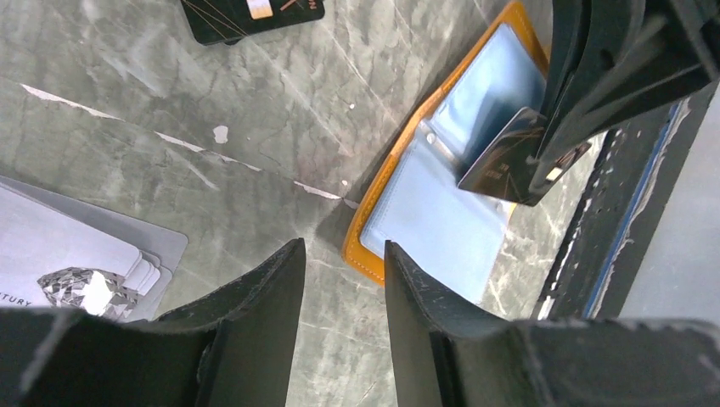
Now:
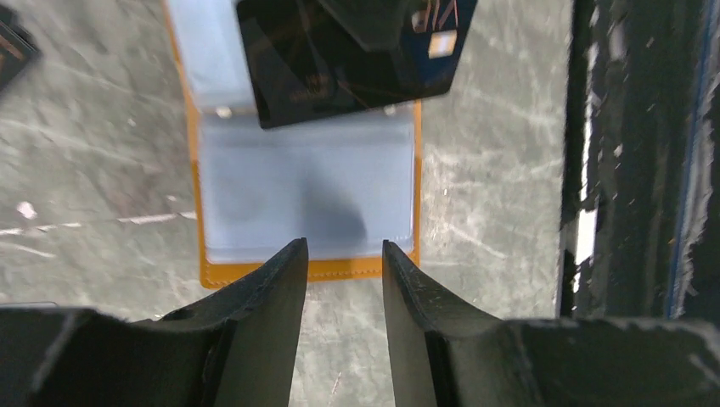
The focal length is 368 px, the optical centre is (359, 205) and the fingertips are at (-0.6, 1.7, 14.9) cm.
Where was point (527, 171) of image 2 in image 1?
[537, 260]
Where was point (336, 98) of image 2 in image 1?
[498, 183]
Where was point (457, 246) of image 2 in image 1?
[487, 297]
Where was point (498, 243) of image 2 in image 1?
[506, 303]
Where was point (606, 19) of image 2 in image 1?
[599, 187]
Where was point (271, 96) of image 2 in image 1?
[479, 163]
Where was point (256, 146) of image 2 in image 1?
[436, 177]
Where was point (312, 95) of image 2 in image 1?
[494, 175]
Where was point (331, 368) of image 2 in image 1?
[374, 372]
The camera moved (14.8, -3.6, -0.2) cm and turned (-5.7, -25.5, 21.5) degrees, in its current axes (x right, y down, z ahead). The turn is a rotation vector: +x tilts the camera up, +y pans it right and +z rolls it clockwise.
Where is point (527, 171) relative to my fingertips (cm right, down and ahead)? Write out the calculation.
Match in image 1: (537, 260)
Lens distortion: small
Without the rotation = (537, 260) rotated by (5.7, 25.5, -21.5) degrees = (819, 100)
Shift in x = 819 - 527 = 292 px
Pixels from centre = 819 - 359 = 460 px
Depth = (focal length · move right - pixels from centre · move ahead) / shift = (368 · 14.8 - 460 · (-0.2)) / 292 = (5446.4 - (-92)) / 292 = 5538.4 / 292 = 19.0 cm
Right of the camera = (x - centre x) · depth / focal length = (527 - 359) · 19.0 / 368 = 8.7 cm
Down from the camera = (y - centre y) · depth / focal length = (171 - 205) · 19.0 / 368 = -1.8 cm
Offset = (right, down, depth) - fingertips = (8.7, -1.8, 19.0) - (-0.6, 1.7, 14.9) = (9.3, -3.5, 4.1) cm
Between the fingers? no
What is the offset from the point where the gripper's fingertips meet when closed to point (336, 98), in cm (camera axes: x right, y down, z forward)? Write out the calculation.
Match in image 1: (498, 183)
Lens distortion: small
Without the rotation = (498, 183) rotated by (5.7, 25.5, -21.5) degrees = (708, 26)
Shift in x = 708 - 336 = 372 px
Pixels from centre = 708 - 359 = 349 px
Depth = (focal length · move right - pixels from centre · move ahead) / shift = (368 · 14.8 - 349 · (-0.2)) / 372 = (5446.4 - (-69.8)) / 372 = 5516.2 / 372 = 14.8 cm
Right of the camera = (x - centre x) · depth / focal length = (336 - 359) · 14.8 / 368 = -0.9 cm
Down from the camera = (y - centre y) · depth / focal length = (98 - 205) · 14.8 / 368 = -4.3 cm
Offset = (right, down, depth) - fingertips = (-0.9, -4.3, 14.8) - (-0.6, 1.7, 14.9) = (-0.3, -6.0, -0.1) cm
Between the fingers? no
